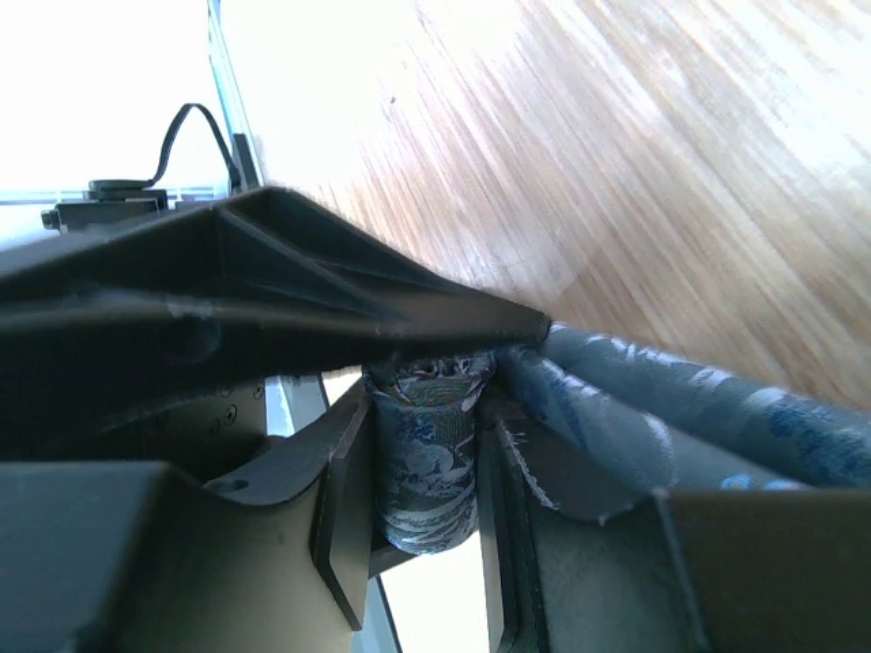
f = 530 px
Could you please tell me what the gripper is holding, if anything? A blue-grey patterned fabric
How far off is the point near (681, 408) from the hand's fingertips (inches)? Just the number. 3
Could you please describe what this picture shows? A close-up view past black gripper parts shows a blue-grey patterned fabric pinched between the jaws above a light wood-grain surface, with more black equipment and a cable in the background.
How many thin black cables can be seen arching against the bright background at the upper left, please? One cable
